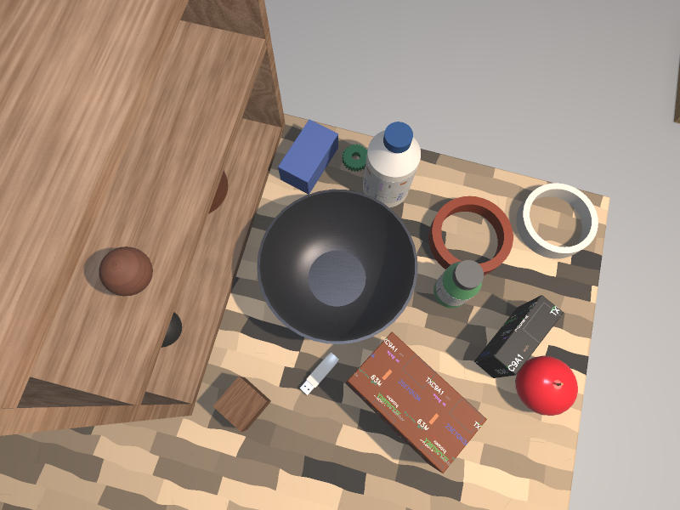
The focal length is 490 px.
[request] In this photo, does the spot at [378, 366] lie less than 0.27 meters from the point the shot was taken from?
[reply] no
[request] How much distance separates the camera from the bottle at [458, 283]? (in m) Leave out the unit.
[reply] 0.515
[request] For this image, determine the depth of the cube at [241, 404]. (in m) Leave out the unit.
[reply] 0.517
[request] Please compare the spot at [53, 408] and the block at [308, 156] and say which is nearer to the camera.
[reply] spot at [53, 408]
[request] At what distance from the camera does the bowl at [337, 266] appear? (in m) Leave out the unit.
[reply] 0.599
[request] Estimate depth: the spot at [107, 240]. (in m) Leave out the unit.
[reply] 0.424
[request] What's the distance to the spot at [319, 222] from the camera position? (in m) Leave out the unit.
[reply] 0.591
